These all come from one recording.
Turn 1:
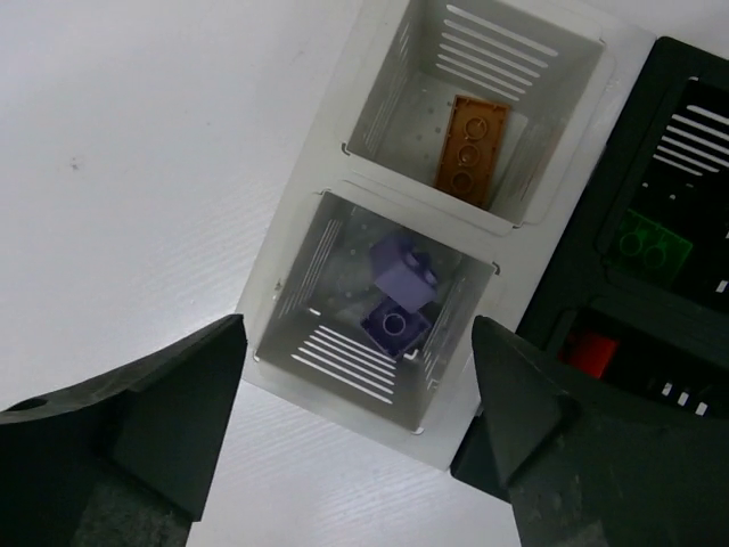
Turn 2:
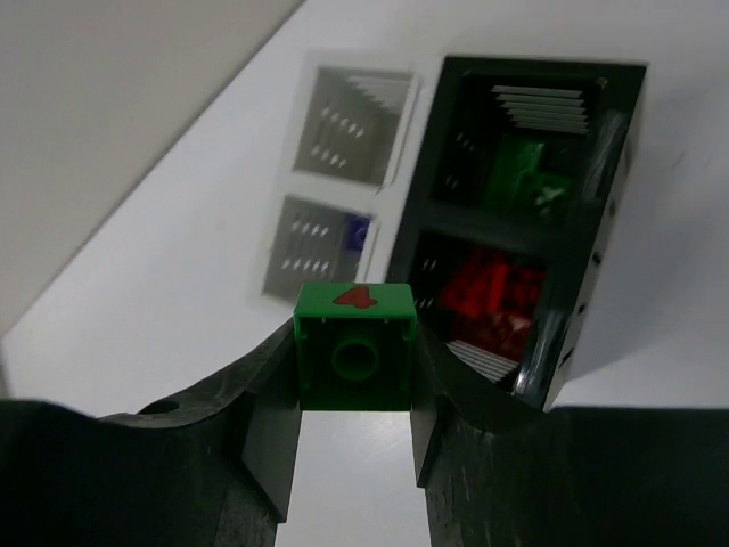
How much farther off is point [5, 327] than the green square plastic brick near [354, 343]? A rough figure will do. about 63 centimeters
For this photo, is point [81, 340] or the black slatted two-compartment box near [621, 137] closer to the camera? the black slatted two-compartment box near [621, 137]
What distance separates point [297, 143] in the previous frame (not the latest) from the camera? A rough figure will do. about 31 centimeters
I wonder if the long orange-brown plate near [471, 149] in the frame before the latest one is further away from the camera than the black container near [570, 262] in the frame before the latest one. yes
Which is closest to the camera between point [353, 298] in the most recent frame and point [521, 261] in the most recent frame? point [353, 298] in the most recent frame
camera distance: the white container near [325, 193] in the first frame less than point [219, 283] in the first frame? yes
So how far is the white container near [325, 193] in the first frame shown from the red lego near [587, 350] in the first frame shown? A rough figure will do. about 15 centimeters
